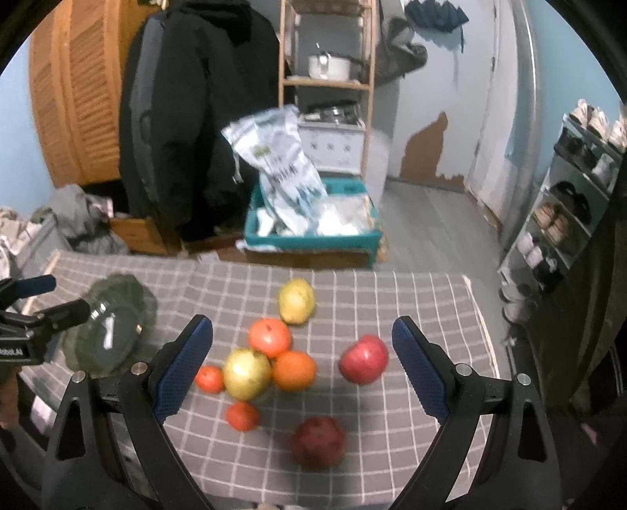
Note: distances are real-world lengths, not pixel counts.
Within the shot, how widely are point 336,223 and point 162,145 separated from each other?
509 mm

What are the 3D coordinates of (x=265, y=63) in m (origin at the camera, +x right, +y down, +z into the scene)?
(-0.130, -0.652, 0.634)

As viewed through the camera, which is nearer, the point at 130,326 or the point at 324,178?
the point at 130,326

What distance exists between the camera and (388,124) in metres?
0.937

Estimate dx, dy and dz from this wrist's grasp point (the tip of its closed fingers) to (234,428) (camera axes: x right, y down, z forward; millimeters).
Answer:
(-90, 189, 115)

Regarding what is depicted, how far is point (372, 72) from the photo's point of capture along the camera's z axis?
571mm

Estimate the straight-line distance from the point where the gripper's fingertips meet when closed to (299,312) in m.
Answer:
0.244

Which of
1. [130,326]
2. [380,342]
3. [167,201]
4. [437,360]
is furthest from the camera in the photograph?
[167,201]

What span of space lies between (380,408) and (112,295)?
557 mm

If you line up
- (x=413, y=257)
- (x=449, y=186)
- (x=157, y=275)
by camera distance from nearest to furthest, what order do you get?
(x=157, y=275), (x=413, y=257), (x=449, y=186)

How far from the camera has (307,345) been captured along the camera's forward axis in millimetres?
376

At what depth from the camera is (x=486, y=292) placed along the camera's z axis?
881 millimetres

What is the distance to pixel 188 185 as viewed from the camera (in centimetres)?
63.3

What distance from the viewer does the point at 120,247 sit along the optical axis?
89.8 centimetres

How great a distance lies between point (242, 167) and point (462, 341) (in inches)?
26.42

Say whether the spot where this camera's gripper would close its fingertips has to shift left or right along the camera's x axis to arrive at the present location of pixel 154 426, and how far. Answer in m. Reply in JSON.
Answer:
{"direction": "left", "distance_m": 0.042}

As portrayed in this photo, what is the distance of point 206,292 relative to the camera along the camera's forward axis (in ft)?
1.393

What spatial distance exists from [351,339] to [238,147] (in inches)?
19.10

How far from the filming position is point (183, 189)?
62.6cm

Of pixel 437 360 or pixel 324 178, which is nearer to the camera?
pixel 437 360

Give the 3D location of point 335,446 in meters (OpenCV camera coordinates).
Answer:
(0.036, 0.219, 0.210)

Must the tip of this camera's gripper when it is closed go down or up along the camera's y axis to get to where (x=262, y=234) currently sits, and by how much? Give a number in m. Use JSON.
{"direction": "up", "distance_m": 0.090}

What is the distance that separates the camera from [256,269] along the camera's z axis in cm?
45.6

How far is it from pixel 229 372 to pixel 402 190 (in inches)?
61.47

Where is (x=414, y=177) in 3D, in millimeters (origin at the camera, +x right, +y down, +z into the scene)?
(813, -553, 1572)

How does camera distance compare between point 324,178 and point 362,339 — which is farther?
point 324,178

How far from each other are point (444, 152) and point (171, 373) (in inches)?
72.79
